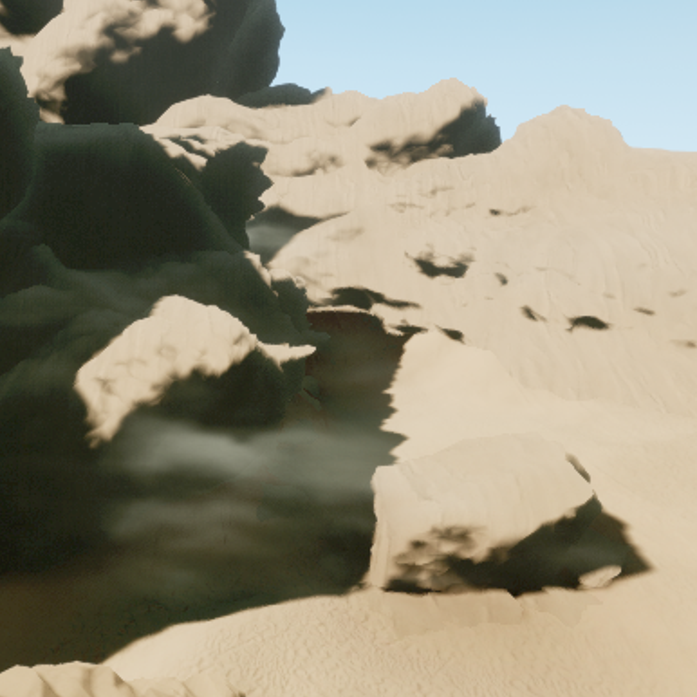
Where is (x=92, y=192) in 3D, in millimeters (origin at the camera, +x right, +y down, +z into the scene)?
(-17400, -10553, 37509)

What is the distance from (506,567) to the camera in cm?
2474

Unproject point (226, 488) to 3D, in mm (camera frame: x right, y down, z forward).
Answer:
(-6617, 7467, 29931)

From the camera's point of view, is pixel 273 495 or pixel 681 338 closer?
pixel 273 495

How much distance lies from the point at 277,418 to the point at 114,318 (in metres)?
9.73

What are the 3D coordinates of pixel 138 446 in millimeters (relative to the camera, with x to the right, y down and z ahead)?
(-9088, 4220, 23650)

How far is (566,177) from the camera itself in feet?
198

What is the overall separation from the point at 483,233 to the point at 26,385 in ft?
156

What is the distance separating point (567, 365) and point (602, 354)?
2.66 meters

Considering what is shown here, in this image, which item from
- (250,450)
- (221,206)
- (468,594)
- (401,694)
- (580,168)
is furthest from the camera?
(580,168)

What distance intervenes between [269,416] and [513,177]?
4515 cm

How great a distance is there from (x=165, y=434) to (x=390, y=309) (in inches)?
1620

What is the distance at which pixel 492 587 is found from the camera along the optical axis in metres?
24.7

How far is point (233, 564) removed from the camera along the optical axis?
26628 mm

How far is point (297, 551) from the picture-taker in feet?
92.1

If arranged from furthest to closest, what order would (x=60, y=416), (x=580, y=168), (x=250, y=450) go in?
(x=580, y=168) > (x=250, y=450) > (x=60, y=416)

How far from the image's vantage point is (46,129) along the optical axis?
39.8 meters

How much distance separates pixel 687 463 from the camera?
109ft

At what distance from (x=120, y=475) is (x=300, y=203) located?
55683 millimetres

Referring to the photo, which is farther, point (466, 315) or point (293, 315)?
point (466, 315)

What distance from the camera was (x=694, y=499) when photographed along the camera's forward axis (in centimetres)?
2991

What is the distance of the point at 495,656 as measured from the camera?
2177 cm
